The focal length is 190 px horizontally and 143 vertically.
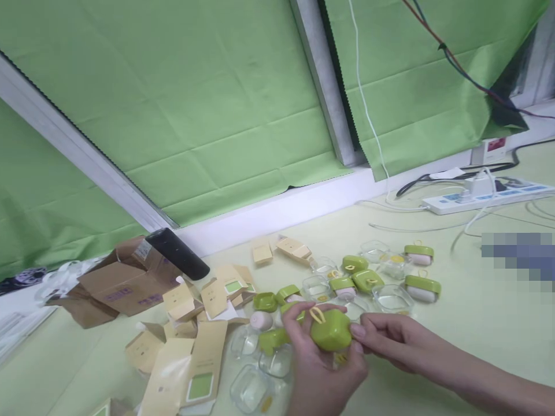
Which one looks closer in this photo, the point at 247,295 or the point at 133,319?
the point at 247,295

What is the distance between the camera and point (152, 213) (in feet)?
1.962

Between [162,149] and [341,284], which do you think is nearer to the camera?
[341,284]

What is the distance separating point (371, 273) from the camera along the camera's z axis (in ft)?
1.174

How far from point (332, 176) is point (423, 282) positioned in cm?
47.0

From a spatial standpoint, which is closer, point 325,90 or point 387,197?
point 325,90

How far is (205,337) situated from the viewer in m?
0.306

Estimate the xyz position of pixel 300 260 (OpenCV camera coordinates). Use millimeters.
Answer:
(53, 169, 458)

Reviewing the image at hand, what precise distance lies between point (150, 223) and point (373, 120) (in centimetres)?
85.2

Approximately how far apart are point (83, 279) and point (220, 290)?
32.7 centimetres

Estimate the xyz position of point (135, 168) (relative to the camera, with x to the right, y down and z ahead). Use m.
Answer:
(-0.449, -0.166, 0.548)

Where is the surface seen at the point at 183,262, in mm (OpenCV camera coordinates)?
(-261, 200, 492)

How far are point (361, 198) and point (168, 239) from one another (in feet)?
2.084

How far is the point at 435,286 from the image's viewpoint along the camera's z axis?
1.016 feet

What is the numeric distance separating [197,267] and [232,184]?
36.7 centimetres

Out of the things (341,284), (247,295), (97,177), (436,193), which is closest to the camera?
(341,284)

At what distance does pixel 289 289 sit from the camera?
370 millimetres

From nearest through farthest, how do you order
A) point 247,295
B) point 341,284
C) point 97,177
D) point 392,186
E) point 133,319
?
point 341,284 < point 247,295 < point 133,319 < point 97,177 < point 392,186

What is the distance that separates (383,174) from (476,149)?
0.358 metres

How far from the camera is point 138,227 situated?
26.16 inches

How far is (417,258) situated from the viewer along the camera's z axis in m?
0.367

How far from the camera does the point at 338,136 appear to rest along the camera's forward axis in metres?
0.631

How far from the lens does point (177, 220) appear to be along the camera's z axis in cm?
68.7
